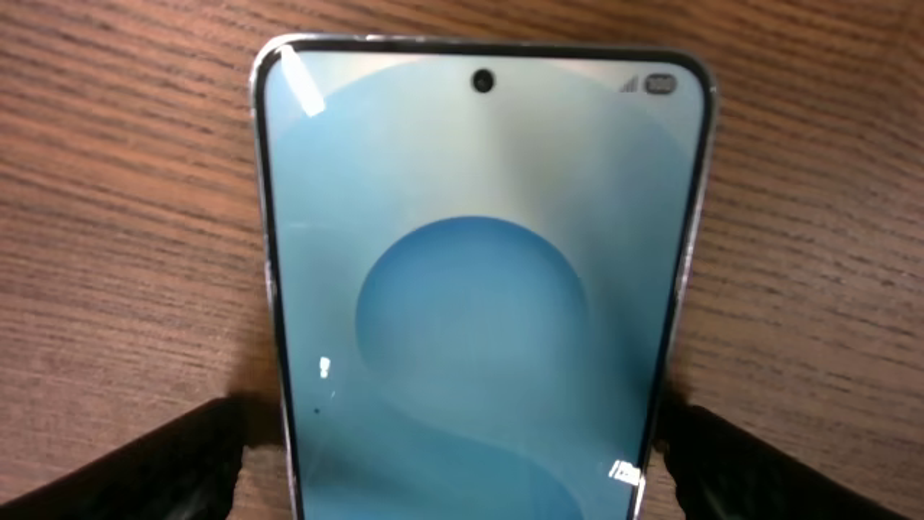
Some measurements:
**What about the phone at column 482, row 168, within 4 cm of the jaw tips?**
no

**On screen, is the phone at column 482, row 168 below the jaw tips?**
no

